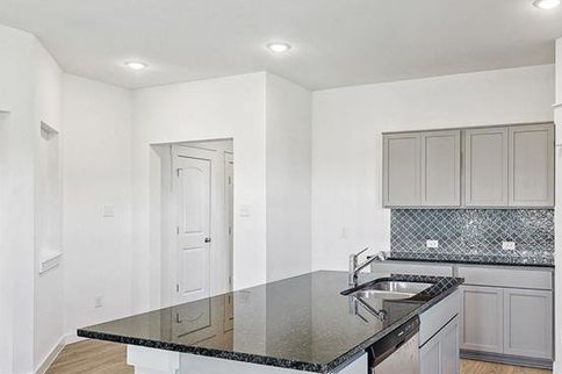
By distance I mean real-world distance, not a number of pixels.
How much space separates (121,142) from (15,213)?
6.13 feet

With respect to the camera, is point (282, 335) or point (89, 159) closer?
point (282, 335)

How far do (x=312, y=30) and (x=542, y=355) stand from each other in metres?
3.19

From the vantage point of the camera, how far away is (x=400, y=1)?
3.31 metres

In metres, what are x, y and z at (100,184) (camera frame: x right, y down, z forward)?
(-1.83, -0.02, 5.66)

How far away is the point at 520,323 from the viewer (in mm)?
4000

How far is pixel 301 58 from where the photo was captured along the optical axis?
464 cm

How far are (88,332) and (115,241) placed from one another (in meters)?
4.01

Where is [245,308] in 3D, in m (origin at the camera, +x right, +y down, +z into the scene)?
(-0.15, 0.56, 2.36)

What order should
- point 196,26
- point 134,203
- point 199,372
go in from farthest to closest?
1. point 134,203
2. point 196,26
3. point 199,372

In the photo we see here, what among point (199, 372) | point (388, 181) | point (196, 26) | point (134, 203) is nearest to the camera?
point (199, 372)

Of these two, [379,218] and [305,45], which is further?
[379,218]

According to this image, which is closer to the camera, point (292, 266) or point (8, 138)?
point (8, 138)

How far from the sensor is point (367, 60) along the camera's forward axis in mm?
4623

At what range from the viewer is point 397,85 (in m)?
5.26

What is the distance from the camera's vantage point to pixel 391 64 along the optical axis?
4.68m

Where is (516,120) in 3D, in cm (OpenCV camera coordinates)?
(222, -63, 458)

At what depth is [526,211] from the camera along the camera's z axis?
14.8 ft

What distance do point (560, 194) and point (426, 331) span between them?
2.02 meters

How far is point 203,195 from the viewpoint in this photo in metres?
6.47

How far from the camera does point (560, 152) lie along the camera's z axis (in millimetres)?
3666

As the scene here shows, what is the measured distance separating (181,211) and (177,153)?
668 millimetres

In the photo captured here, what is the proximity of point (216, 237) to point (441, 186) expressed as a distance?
10.2 feet
